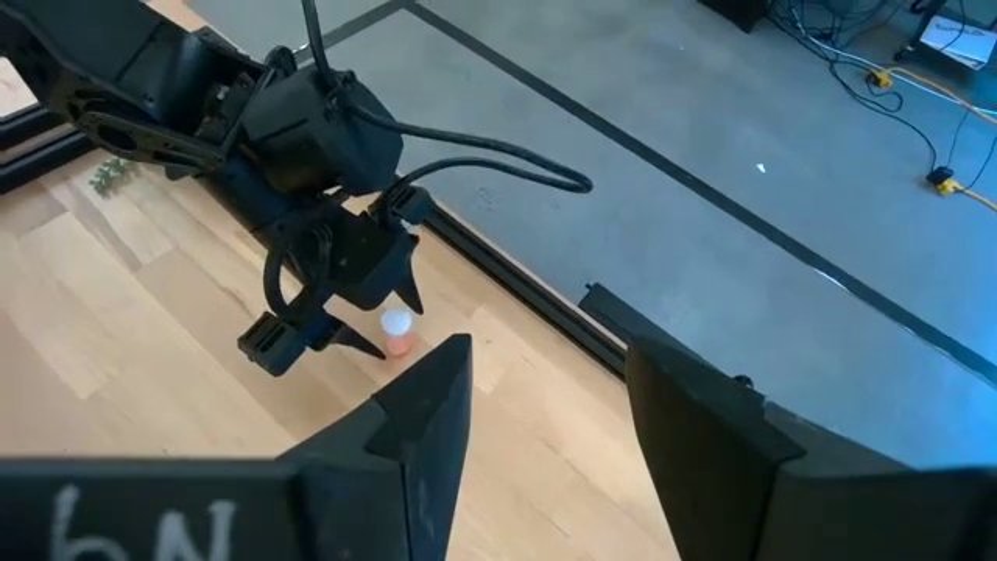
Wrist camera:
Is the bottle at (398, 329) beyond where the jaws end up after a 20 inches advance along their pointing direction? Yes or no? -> No.
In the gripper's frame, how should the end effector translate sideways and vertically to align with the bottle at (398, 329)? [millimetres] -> Left: 97 millimetres; down: 140 millimetres.
